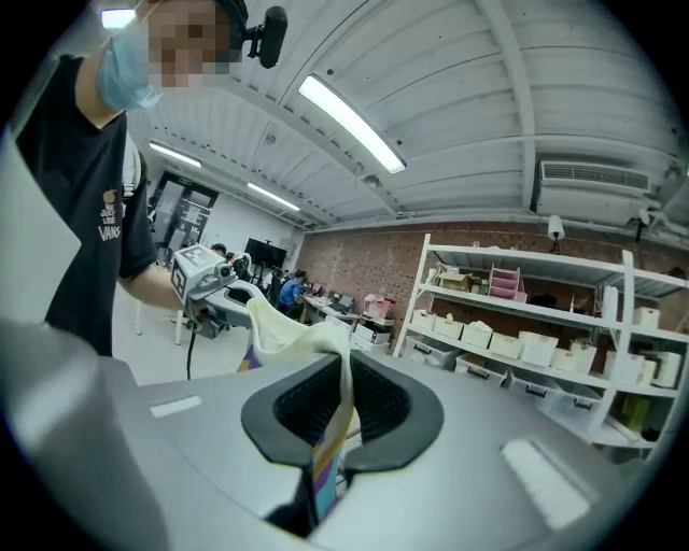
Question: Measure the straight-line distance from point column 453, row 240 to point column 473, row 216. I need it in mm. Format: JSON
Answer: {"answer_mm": 412}

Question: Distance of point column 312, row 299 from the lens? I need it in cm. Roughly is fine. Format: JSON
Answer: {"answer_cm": 315}

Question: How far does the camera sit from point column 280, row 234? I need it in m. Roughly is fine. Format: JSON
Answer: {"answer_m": 4.89}

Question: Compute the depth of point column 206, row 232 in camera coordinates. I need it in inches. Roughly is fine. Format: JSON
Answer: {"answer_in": 143}

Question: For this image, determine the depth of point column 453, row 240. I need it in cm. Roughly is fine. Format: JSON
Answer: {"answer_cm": 200}

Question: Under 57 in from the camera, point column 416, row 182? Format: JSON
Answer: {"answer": false}

